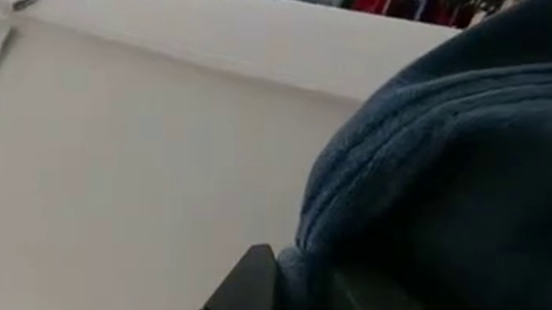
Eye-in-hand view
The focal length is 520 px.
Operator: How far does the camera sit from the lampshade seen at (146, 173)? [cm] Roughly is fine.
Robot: ~19 centimeters
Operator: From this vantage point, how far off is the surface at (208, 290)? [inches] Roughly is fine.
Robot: ~7 inches
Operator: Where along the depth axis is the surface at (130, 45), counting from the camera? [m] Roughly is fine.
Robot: ~0.19 meters
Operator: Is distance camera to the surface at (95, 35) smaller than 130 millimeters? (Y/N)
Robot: N
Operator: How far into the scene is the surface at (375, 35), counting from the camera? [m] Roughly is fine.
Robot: ~0.20 meters
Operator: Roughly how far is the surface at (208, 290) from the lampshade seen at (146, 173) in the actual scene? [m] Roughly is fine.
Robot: ~0.05 meters
